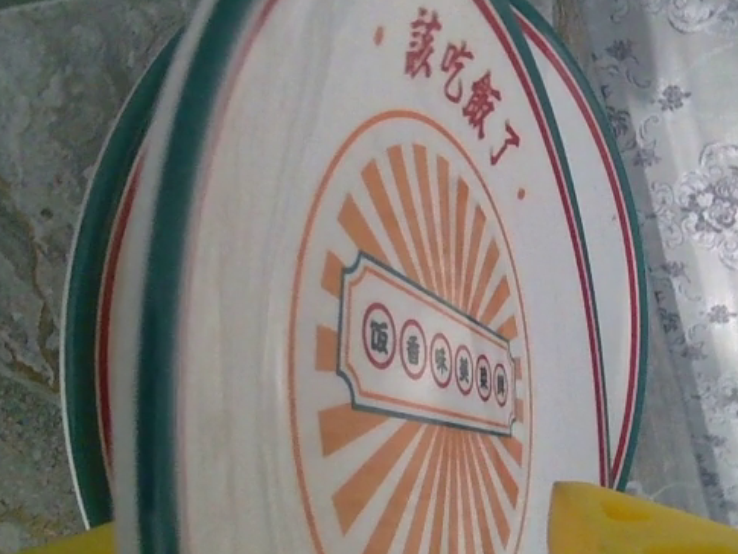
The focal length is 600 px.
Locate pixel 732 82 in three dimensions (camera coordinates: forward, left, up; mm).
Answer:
(249, -157, 84)

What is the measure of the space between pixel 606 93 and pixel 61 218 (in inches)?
10.14

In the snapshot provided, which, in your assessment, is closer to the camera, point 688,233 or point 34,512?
point 34,512

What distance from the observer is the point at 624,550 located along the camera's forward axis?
0.07 metres

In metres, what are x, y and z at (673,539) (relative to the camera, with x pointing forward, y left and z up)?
(0.068, -0.036, -0.031)

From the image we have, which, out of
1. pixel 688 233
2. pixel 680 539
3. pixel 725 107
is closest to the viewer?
pixel 680 539

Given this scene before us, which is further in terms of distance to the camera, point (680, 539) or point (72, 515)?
point (72, 515)

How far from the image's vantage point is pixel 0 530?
10.9 centimetres

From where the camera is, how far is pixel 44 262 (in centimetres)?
11.5

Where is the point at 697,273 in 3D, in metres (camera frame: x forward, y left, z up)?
(0.300, -0.171, 0.002)

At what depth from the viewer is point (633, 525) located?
7.1cm

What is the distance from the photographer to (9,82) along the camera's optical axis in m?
0.11

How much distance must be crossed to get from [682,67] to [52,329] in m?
0.27

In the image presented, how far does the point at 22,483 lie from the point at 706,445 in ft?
1.19

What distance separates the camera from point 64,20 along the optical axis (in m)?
0.12

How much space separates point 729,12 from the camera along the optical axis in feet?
0.78

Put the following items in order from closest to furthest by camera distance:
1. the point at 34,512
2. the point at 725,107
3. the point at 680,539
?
1. the point at 680,539
2. the point at 34,512
3. the point at 725,107

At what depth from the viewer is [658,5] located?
256mm

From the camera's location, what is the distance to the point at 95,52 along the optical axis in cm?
12.3

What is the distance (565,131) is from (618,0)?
11.6cm

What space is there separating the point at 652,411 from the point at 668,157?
0.405 ft
